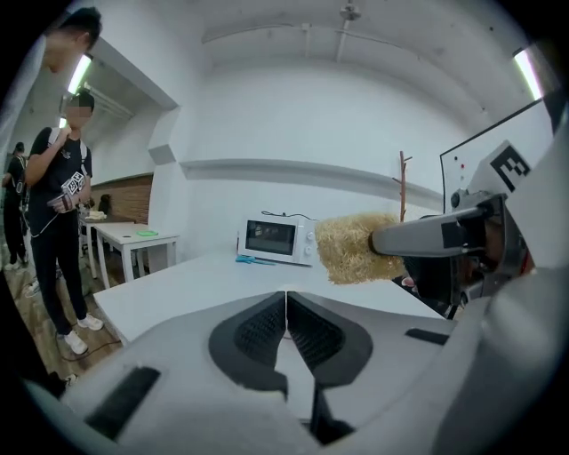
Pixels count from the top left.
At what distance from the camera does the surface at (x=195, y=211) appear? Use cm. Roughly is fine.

127 cm.

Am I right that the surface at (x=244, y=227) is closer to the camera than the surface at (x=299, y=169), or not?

Yes.

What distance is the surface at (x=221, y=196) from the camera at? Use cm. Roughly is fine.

123 cm.

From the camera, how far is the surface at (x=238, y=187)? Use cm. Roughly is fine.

121 cm.

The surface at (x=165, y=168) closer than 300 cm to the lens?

Yes.

